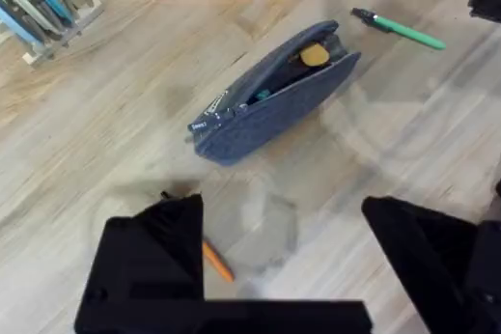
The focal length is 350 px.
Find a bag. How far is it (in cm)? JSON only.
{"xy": [246, 125], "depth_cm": 40.0}
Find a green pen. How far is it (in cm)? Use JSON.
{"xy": [373, 19], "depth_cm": 50.6}
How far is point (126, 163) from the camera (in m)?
0.465
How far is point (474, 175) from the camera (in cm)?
49.9
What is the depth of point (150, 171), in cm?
46.6
